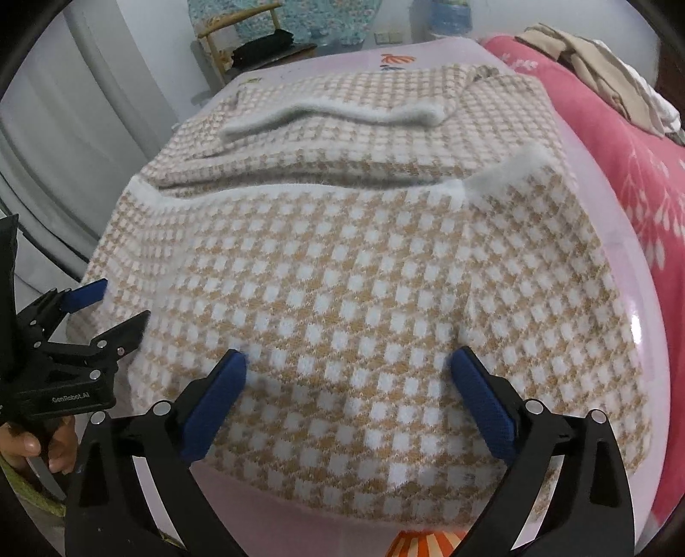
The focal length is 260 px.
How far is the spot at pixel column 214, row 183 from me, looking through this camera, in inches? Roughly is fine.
6 in.
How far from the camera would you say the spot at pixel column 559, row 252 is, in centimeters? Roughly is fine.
9 cm.
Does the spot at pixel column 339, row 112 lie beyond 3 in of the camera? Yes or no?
Yes.
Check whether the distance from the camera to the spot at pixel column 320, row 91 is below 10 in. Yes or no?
Yes.
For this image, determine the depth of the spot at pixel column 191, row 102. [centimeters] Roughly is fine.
103 cm.
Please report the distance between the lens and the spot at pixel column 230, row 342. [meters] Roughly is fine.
0.11 m.
